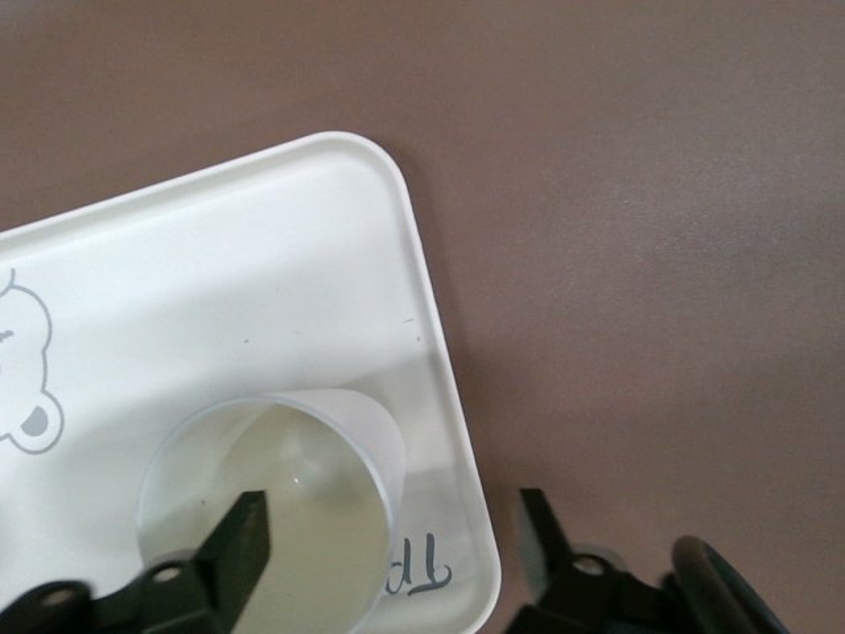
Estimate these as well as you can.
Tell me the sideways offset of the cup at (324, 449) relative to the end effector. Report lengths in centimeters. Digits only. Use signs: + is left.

3.3

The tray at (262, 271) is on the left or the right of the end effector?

left

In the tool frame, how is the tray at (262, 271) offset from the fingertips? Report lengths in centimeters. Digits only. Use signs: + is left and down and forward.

(6.2, -7.3, 7.6)

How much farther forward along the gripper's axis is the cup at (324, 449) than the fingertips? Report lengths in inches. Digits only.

2.3

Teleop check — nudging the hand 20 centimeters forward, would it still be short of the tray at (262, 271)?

No

